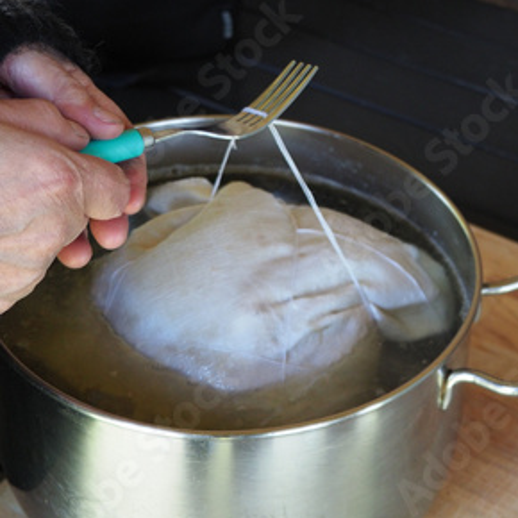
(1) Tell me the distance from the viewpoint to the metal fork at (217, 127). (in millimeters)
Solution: 843 mm.
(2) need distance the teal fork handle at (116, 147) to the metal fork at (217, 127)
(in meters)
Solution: 0.102 m.
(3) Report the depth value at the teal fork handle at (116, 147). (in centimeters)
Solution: 75.2 cm.
